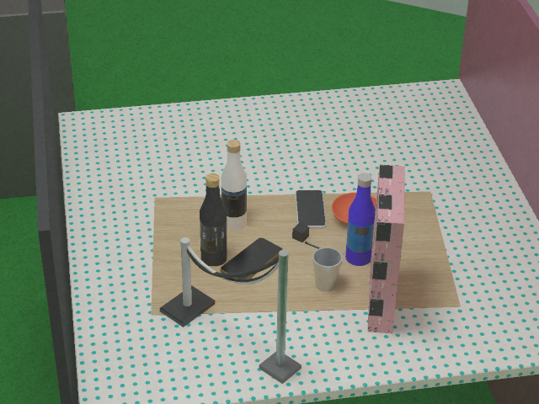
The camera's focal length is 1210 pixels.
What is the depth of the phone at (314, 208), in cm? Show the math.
Real size ≈ 6.7 cm
Edge pixels: (297, 210), (324, 208)
Size in the image = √((324 - 297)² + (210 - 208)²) = 27 px
Distance from the camera = focal length · real size / size in the image = 1210 · 6.7 / 27 = 300.3 cm
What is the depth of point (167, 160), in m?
3.068
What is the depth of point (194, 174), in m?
3.022
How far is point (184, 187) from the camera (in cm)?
298.1
